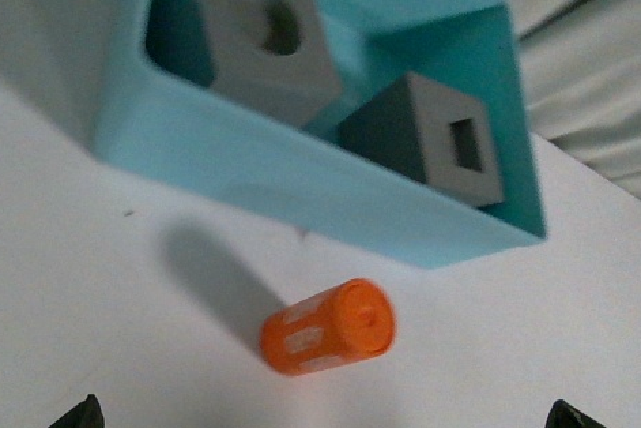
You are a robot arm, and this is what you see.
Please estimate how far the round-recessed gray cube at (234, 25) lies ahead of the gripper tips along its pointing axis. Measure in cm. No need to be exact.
26

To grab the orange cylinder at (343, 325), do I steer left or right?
right

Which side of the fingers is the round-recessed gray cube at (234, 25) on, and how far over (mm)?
left 25

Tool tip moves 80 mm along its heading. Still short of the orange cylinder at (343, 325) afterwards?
Yes.

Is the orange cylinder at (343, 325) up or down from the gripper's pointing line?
down

